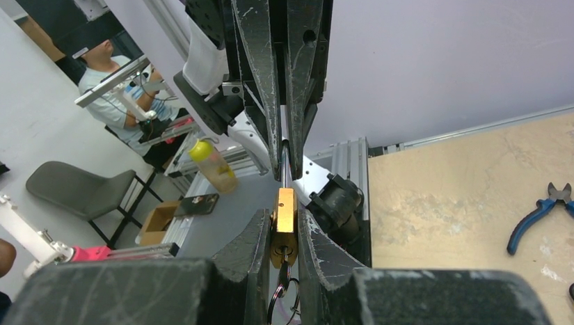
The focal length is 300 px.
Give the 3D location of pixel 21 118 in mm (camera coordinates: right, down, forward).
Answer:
(-1861, -306, 2108)

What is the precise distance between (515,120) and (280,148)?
697 mm

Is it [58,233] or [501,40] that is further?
[58,233]

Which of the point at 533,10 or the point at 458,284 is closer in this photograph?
the point at 458,284

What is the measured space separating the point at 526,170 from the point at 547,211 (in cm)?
10.3

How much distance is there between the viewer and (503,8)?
1.788 feet

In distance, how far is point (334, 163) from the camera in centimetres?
77.5

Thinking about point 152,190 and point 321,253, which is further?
point 152,190

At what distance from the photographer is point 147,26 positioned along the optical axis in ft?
2.796

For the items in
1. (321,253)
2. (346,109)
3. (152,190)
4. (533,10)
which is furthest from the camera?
(152,190)

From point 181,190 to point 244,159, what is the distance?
0.462m

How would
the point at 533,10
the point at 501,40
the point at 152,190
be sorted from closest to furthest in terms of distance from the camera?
the point at 533,10 → the point at 501,40 → the point at 152,190

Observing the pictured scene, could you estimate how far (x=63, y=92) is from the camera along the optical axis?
95.31 inches

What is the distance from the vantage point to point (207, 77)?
1.514 ft

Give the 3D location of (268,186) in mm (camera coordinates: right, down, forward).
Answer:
(-49, 65, 828)

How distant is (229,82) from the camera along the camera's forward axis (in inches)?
9.02

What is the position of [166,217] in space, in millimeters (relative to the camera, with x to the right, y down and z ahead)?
(-631, 289, 1582)

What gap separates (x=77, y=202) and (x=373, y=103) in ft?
7.430

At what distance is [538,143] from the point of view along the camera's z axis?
566 mm

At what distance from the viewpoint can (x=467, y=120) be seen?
2.312 feet

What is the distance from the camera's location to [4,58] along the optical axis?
6.935ft

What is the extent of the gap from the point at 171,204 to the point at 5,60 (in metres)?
1.736

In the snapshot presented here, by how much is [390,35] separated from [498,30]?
0.199 meters
